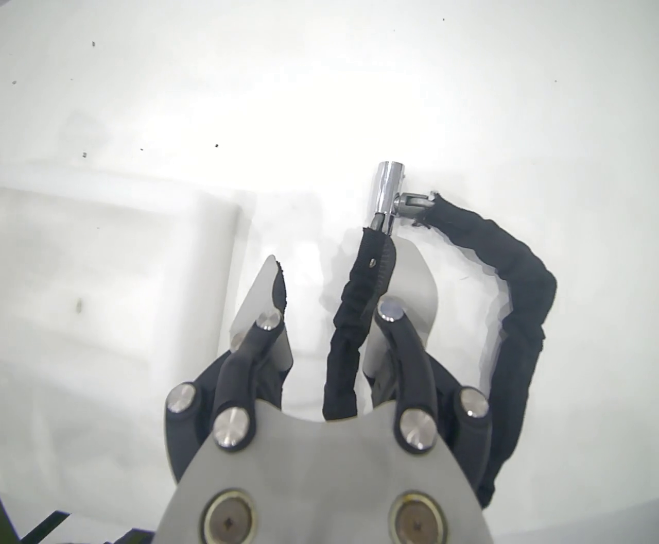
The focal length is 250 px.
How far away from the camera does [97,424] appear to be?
211 millimetres

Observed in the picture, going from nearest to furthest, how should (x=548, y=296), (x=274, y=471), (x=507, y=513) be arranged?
(x=274, y=471) → (x=548, y=296) → (x=507, y=513)

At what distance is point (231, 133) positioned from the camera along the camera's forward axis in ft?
0.62

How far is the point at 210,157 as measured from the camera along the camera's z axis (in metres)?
0.19

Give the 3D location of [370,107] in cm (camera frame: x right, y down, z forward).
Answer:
(3.0, -11.4, 17.7)

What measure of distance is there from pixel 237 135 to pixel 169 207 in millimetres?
81

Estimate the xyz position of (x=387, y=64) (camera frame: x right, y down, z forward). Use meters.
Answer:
(0.042, -0.147, 0.175)

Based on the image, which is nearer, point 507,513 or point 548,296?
point 548,296

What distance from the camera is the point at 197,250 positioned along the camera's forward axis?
15.1cm

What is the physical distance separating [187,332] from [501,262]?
209 millimetres

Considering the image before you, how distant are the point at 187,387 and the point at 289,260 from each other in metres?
0.12

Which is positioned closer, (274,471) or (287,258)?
(274,471)

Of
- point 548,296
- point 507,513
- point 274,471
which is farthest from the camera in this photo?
point 507,513

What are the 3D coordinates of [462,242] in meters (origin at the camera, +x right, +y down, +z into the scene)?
(0.090, -0.014, 0.165)

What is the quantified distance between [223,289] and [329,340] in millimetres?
91

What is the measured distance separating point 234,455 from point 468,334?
0.18 metres

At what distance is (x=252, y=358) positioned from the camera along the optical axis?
0.07 metres

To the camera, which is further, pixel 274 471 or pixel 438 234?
pixel 438 234

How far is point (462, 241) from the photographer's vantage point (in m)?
0.17

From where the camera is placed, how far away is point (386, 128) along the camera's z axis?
0.18m

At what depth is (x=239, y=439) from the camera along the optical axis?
53mm

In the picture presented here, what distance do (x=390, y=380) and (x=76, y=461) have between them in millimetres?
353

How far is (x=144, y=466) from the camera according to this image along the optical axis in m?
0.21
